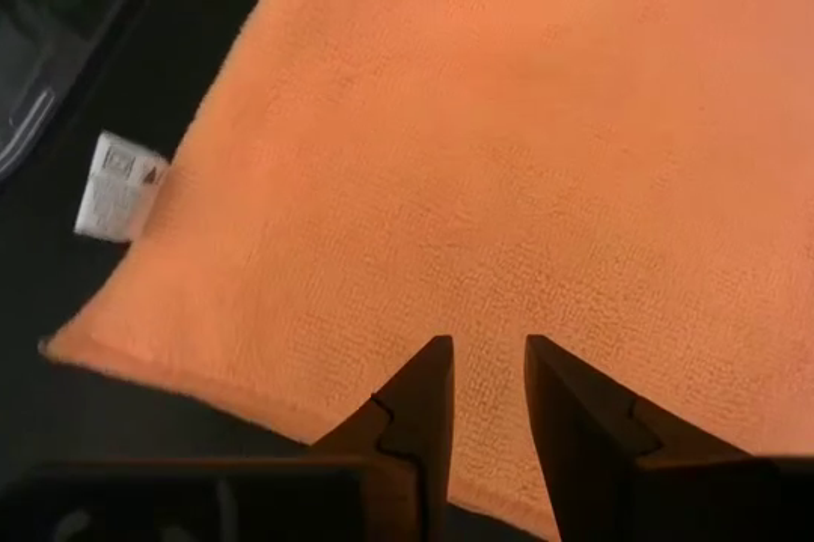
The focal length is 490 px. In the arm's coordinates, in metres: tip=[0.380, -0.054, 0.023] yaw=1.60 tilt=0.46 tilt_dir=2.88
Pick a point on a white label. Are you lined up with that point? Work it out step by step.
White label: pixel (116, 190)
Spot straight below the gripper: (471, 352)
Error right in the image ≈ -0.095 m
Error up in the image ≈ 0.043 m
Image right, in the arm's axes = (cos(yaw), sin(yaw)) = (cos(1.60), sin(1.60)) = (-0.029, 1.000)
Image up, in the arm's axes = (-sin(yaw), cos(yaw)) = (-1.000, -0.029)
Move = error right × image right + error up × image up = -0.095 × (-0.029, 1.000) + 0.043 × (-1.000, -0.029) = (-0.040, -0.096) m
Goal = tip + move = (0.380, -0.054) + (-0.040, -0.096) = (0.340, -0.150) m
Length of the move = √((-0.040)² + (-0.096)²) = 0.104 m
Lined up (within 0.02 m)? 0.104 ≥ 0.02, so no
